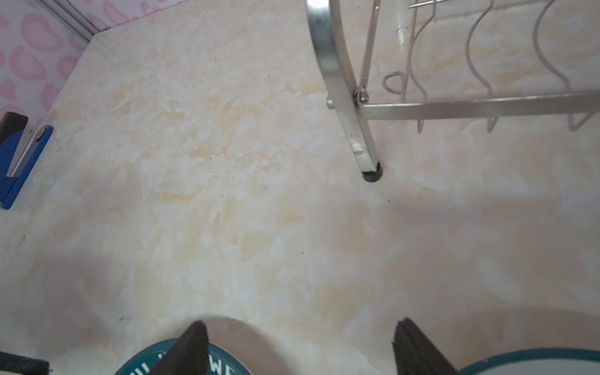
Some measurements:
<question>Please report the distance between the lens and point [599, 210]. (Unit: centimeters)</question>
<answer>around 15.5cm</answer>
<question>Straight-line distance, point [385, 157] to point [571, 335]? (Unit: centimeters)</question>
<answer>around 14.1cm</answer>
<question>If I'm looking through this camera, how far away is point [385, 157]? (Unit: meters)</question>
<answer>around 0.216m</answer>
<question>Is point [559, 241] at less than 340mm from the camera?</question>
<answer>yes</answer>
